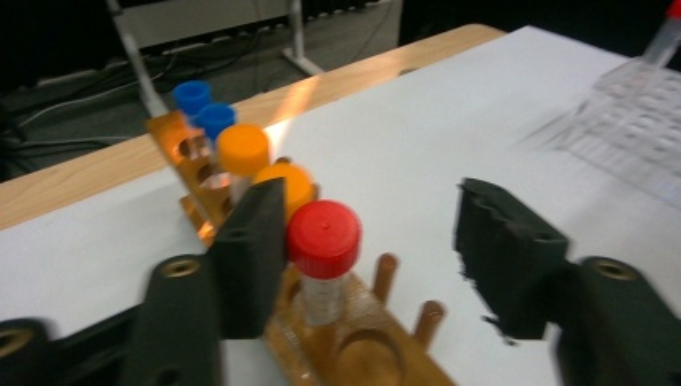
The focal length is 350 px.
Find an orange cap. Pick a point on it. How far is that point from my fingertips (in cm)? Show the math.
Where the fingertips would meet: at (371, 199), depth ≈ 11.2 cm
Orange cap: at (241, 143), depth ≈ 13.6 cm
Forward = object depth − fingertip depth = 13.6 − 11.2 = 2.4 cm
Right of the fingertips ≈ -4.8 cm
Down from the fingertips ≈ -2.1 cm
Distance = √(forward² + right² + down²) = √(2.4² + (-4.8)² + (-2.1)²) = 5.8 cm
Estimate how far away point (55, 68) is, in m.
1.638
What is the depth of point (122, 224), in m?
0.269
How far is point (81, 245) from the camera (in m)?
0.255
